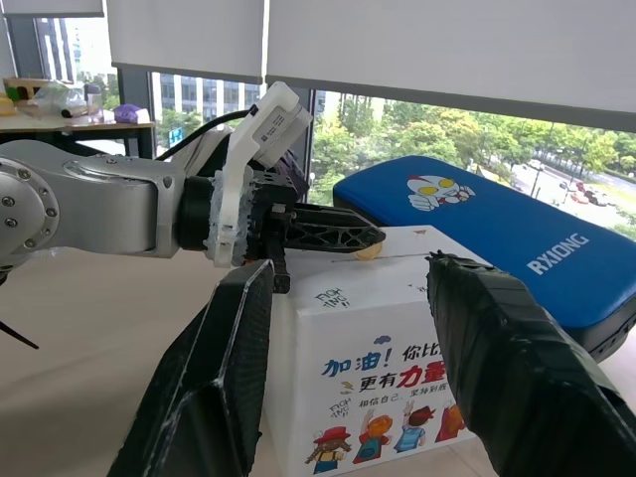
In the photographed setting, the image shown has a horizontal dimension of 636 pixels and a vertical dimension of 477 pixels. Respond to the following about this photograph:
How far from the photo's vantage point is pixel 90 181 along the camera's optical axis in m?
0.20

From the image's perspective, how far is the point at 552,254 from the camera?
369mm

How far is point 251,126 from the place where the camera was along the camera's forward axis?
203mm

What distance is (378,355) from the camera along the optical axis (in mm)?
240

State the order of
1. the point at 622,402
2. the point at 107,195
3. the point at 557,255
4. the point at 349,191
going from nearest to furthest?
the point at 622,402 → the point at 107,195 → the point at 557,255 → the point at 349,191

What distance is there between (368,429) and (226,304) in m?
0.23

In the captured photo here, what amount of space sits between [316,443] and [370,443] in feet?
0.14

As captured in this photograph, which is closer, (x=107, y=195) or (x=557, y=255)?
(x=107, y=195)

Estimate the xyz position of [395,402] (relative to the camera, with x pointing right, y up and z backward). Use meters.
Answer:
(0.056, -0.111, -0.262)

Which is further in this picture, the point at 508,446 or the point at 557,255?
the point at 557,255

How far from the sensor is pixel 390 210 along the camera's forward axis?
469mm

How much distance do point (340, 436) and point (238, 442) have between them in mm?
218

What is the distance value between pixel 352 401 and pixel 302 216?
0.400 feet

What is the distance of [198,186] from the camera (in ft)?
0.79

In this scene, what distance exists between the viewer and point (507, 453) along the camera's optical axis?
0.216ft

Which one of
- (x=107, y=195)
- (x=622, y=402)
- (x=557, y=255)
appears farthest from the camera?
(x=557, y=255)

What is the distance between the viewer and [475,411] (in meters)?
0.07

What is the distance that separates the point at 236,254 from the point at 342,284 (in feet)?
0.22

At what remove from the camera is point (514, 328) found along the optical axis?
0.06 m

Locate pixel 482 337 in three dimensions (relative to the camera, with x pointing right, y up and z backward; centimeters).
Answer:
(3.1, -1.8, -6.9)

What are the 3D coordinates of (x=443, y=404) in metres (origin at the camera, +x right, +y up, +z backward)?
(0.096, -0.121, -0.280)

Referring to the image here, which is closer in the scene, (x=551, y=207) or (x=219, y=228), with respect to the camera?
(x=219, y=228)

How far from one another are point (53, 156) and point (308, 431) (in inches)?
8.57
